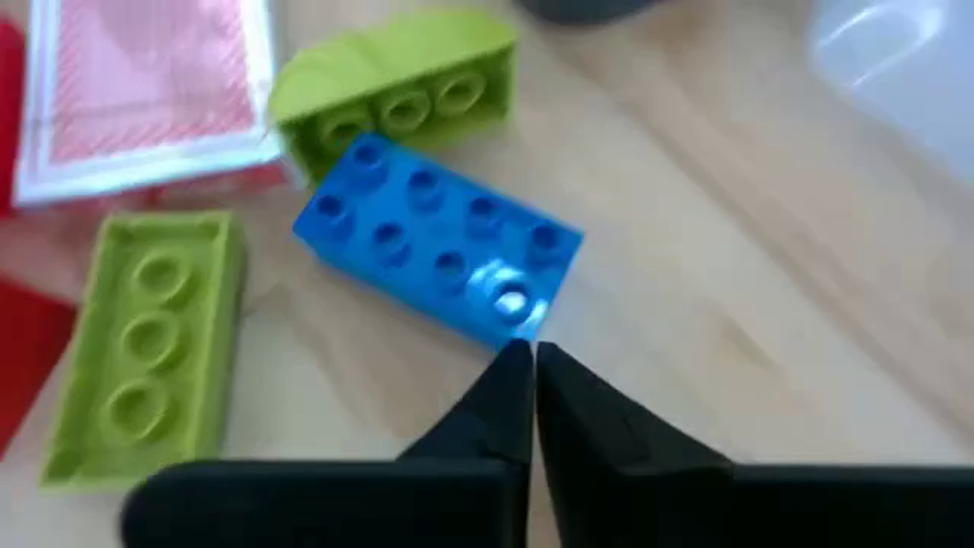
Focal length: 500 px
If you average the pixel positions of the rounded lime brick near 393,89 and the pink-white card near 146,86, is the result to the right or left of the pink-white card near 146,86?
right

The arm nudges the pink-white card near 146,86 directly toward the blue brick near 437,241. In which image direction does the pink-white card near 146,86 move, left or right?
right

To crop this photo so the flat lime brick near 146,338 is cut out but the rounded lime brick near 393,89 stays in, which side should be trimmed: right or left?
left

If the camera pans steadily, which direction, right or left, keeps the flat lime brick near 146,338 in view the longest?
left

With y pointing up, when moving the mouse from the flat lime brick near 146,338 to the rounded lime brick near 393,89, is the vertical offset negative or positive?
positive

